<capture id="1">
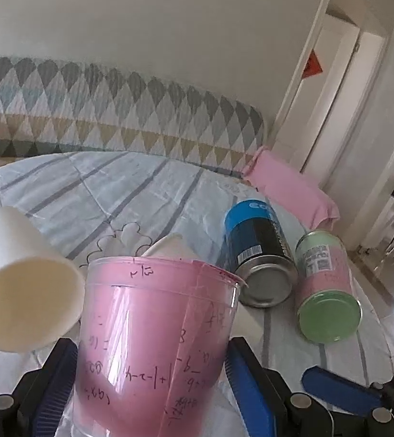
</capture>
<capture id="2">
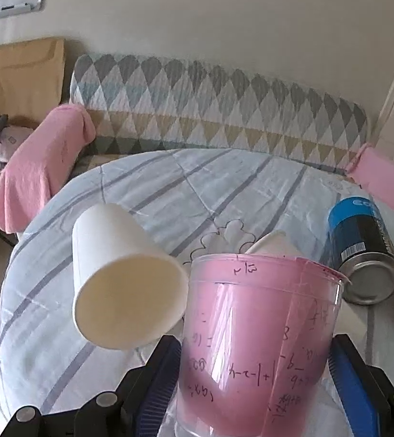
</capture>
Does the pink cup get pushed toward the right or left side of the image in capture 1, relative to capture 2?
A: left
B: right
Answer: A
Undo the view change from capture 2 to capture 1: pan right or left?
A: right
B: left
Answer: B
